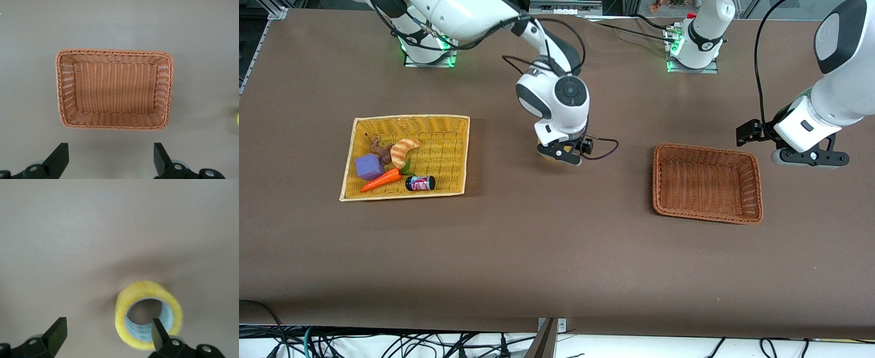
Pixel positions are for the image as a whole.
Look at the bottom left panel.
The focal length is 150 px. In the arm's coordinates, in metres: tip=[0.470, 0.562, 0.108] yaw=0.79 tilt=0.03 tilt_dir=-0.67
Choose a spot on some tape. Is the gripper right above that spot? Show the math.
Tape: at (148, 314)
Spot straight below the gripper: (113, 291)
Error right in the image ≈ 0.066 m
Error up in the image ≈ -0.046 m
Image right, in the arm's axes = (cos(yaw), sin(yaw)) = (cos(0.79), sin(0.79)) = (0.704, 0.710)
Image up, in the arm's axes = (-sin(yaw), cos(yaw)) = (-0.710, 0.704)
Move = error right × image right + error up × image up = 0.066 × (0.704, 0.710) + (-0.046) × (-0.710, 0.704) = (0.079, 0.014) m
Target = tip + move = (0.470, 0.562) + (0.079, 0.014) = (0.549, 0.576) m
Distance to move = √(0.079² + 0.014²) = 0.080 m
Lined up (within 0.02 m)? 0.080 ≥ 0.02, so no
